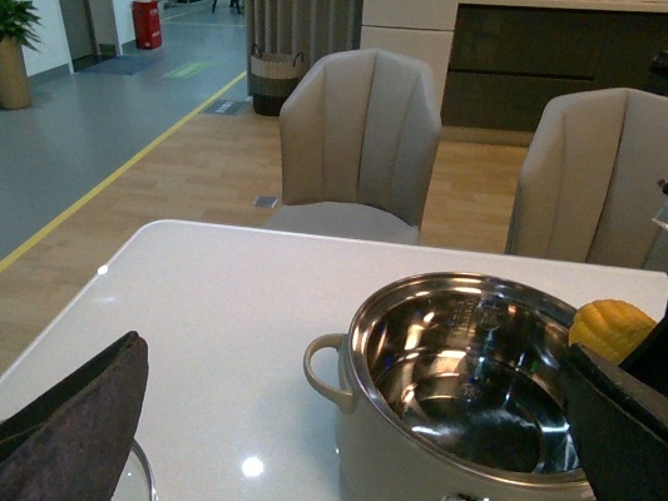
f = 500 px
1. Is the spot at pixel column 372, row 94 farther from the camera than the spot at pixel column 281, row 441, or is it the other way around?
spot at pixel column 372, row 94
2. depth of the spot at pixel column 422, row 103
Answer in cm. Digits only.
138
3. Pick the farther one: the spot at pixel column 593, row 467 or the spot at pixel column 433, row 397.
spot at pixel column 433, row 397
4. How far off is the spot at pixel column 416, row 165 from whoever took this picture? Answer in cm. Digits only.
143
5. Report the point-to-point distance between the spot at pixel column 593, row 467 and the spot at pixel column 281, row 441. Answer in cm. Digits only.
47
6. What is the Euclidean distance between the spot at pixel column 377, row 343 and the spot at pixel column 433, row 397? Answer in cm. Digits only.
10
